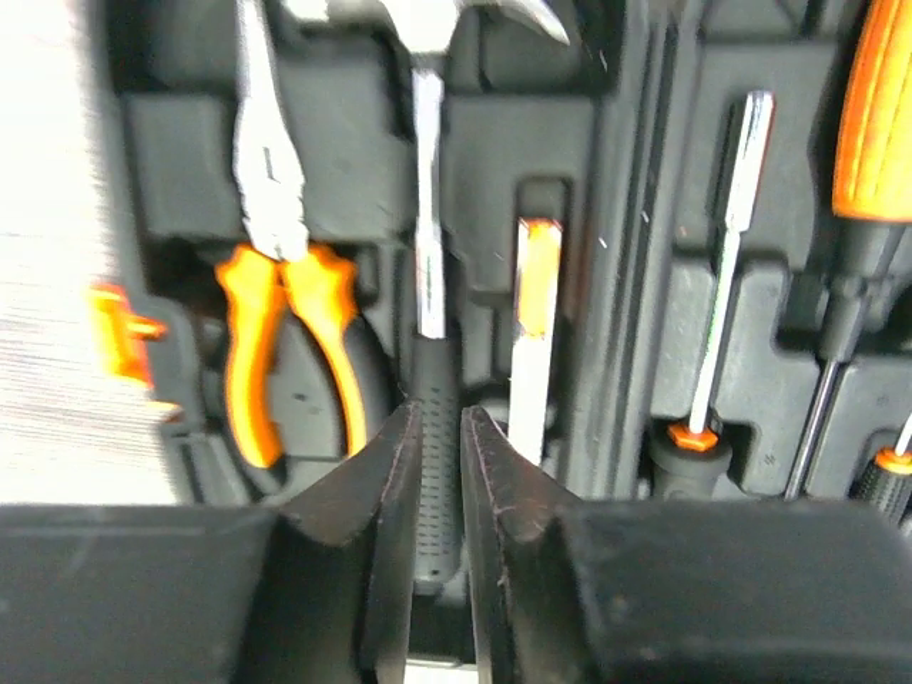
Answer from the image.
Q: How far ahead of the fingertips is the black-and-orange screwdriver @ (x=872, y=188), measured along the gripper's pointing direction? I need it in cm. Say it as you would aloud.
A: Four centimetres.
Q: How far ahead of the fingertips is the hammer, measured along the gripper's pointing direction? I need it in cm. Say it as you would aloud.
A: Seven centimetres.
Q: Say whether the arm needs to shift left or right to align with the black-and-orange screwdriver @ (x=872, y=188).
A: Right.
